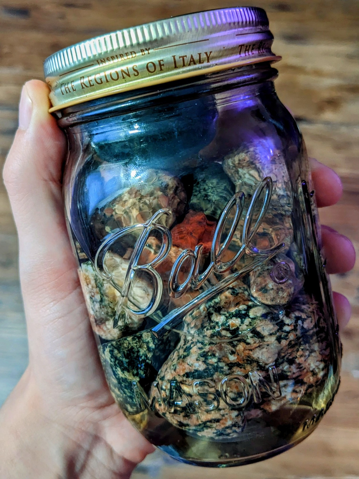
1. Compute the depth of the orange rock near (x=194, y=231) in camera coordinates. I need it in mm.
I'd estimate 181 millimeters.
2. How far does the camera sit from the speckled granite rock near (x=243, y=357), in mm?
Looks like 182 millimeters.
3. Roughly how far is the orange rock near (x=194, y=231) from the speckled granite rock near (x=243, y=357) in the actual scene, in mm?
They're about 42 millimeters apart.
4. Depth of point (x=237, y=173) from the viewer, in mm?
Around 181 millimeters.
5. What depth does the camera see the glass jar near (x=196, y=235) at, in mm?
It's 181 millimeters away.
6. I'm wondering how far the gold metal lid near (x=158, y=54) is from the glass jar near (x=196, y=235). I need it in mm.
55 millimeters or so.
